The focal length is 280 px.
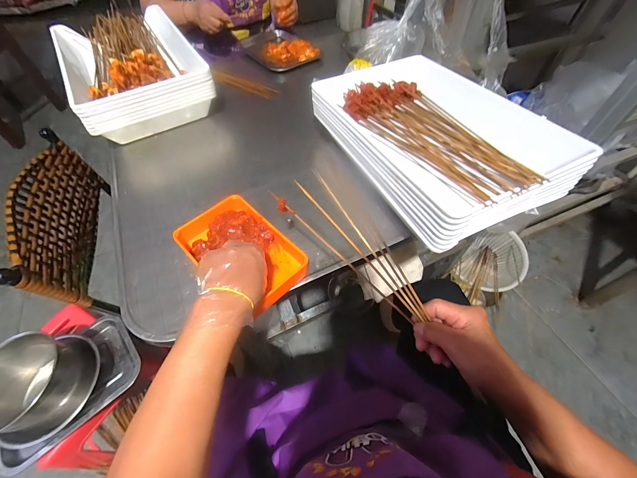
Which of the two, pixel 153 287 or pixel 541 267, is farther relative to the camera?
pixel 541 267

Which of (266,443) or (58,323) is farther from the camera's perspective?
(58,323)

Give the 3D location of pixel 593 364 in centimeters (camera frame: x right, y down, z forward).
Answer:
(84.8, 38.9, 86.4)

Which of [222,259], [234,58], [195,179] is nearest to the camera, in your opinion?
[222,259]

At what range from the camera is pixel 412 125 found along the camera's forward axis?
1.647 feet

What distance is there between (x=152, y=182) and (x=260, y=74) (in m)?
0.484

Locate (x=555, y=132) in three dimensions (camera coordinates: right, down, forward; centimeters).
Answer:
(36.0, -16.1, 42.5)

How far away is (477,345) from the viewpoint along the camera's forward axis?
0.287 meters

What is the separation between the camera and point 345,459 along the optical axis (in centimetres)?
24.6

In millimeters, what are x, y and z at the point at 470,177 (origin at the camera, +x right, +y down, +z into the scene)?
(231, -93, 424)

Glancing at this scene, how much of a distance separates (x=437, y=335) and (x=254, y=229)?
11.61 inches

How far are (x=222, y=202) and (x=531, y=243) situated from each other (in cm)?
118.5

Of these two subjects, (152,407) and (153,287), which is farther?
(153,287)

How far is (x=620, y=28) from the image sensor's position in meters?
0.813

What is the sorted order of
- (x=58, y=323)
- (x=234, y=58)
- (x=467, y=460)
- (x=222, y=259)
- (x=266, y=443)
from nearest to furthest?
(x=467, y=460), (x=222, y=259), (x=266, y=443), (x=58, y=323), (x=234, y=58)

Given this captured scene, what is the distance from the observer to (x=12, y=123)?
1597 millimetres

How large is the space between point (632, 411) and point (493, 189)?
0.910m

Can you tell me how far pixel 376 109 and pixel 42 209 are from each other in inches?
25.79

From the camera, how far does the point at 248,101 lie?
716 mm

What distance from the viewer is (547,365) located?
2.765 feet

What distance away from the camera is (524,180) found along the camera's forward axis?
0.388 metres

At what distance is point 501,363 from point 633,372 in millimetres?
1026

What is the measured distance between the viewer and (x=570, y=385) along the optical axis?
0.822 metres
